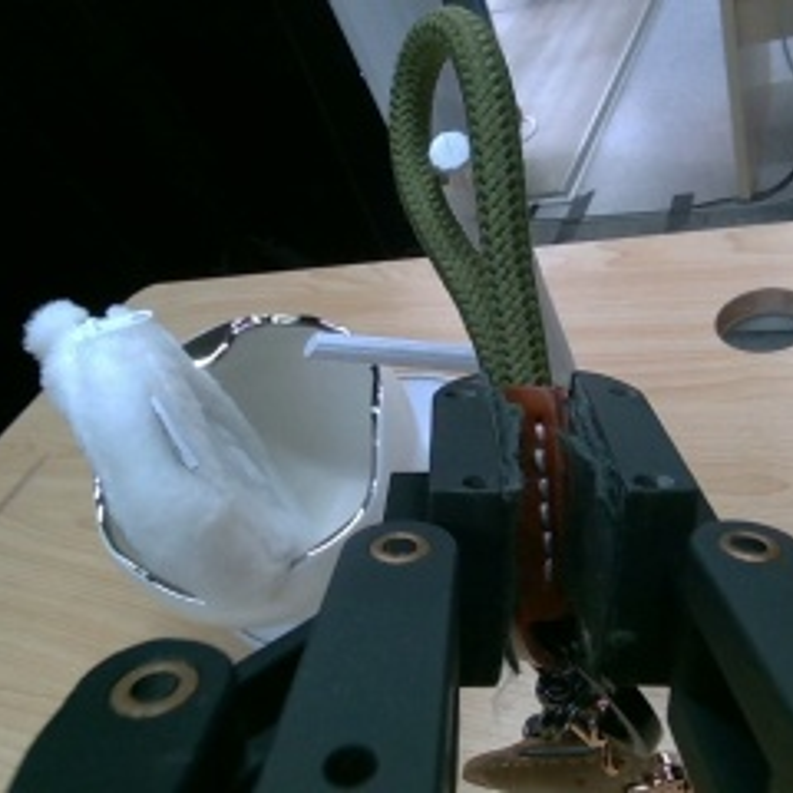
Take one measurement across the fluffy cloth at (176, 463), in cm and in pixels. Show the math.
Actual span ≈ 12.2 cm
Opposite edges: (87, 311), (264, 613)
Apparent span = sqrt((264 - 87)^2 + (613 - 311)^2) = 350 px
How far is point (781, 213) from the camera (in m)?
1.447
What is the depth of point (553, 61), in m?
2.436
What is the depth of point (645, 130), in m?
1.890
